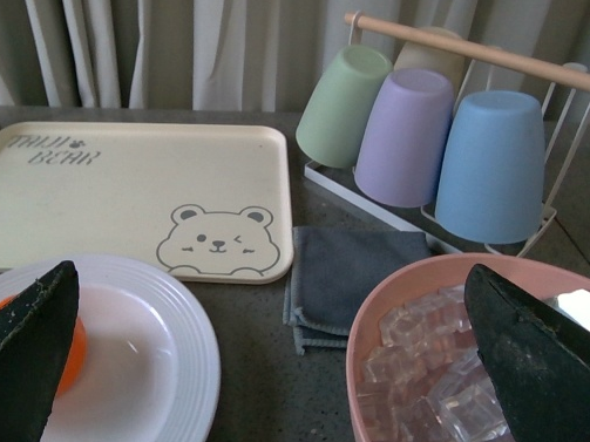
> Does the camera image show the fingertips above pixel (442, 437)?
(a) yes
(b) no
(a) yes
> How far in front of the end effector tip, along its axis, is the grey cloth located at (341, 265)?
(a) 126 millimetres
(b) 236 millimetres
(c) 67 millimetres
(b) 236 millimetres
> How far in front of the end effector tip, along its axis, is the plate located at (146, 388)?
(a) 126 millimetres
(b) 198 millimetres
(a) 126 millimetres
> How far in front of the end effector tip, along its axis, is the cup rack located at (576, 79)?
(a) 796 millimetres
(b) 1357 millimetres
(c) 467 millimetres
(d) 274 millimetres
(d) 274 millimetres
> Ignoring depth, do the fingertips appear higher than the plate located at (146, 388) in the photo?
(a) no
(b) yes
(b) yes
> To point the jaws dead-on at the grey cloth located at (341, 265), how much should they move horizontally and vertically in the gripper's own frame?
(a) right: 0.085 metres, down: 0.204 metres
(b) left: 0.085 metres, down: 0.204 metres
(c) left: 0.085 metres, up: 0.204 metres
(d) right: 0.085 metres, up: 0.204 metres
(a) right: 0.085 metres, down: 0.204 metres
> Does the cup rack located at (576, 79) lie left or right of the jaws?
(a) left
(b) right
(b) right
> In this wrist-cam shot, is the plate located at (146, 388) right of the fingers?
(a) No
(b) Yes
(a) No
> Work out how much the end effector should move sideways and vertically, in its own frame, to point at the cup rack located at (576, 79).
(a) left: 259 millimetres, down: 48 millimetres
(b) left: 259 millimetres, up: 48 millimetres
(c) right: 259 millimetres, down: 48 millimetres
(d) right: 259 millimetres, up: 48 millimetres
(c) right: 259 millimetres, down: 48 millimetres
